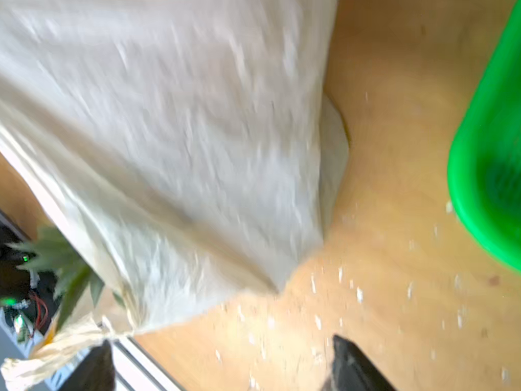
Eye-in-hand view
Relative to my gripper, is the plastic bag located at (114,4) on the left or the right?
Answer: The answer is left.
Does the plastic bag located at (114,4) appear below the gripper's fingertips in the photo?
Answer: No.
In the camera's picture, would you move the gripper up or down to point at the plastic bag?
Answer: Needs to go up.
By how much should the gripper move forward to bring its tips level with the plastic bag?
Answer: The plastic bag is 9.4 centimeters ahead.
